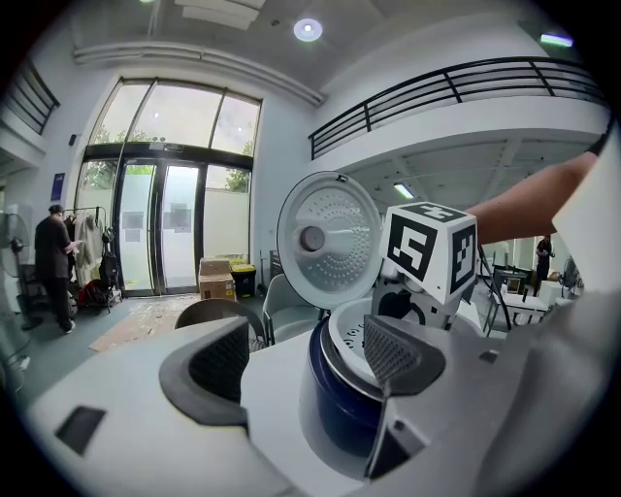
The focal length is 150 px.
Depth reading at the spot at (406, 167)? 2.67 m
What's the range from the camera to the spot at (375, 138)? 2.16 m
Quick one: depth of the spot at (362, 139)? 2.35 m
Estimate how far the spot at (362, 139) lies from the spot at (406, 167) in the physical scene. 1.19 m
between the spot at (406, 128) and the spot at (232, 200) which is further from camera The spot at (232, 200)
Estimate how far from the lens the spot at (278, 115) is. 3.24 m
